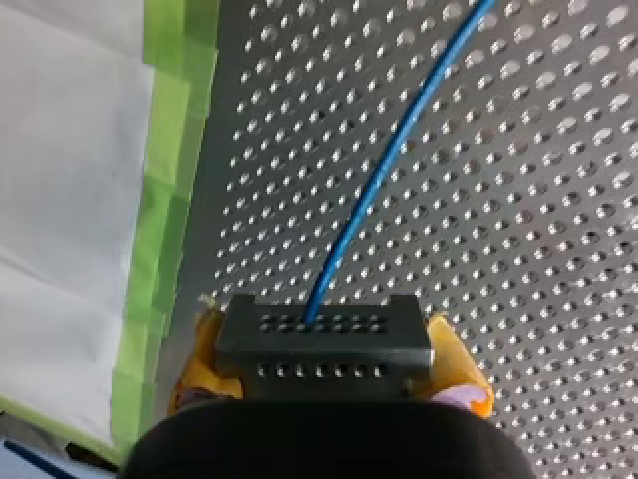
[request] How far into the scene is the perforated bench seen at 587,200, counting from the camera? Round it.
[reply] 14 in.
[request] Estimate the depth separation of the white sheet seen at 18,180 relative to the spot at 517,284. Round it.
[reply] 4 in.
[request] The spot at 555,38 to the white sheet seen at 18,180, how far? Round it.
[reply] 17 in.
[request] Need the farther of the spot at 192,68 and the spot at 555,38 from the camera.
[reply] The spot at 192,68.
